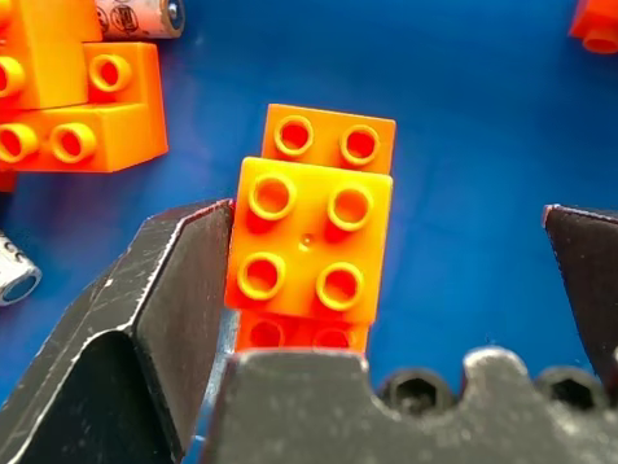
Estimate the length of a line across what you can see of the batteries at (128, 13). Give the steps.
True span ≈ 2.3 cm
Edges: (99, 14), (184, 12)
Span in the image = √((184 - 99)² + (14 - 12)²) = 85 px
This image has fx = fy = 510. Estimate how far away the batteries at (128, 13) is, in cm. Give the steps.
Distance = focal length × true span / span in the image = 510 × 2.3 / 85 = 13.8 cm
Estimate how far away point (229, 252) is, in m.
0.107
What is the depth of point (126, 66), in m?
0.135
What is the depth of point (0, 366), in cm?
15.4
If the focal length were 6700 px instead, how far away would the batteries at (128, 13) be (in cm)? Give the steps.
Distance = focal length × true span / span in the image = 6700 × 2.3 / 85 = 181.3 cm
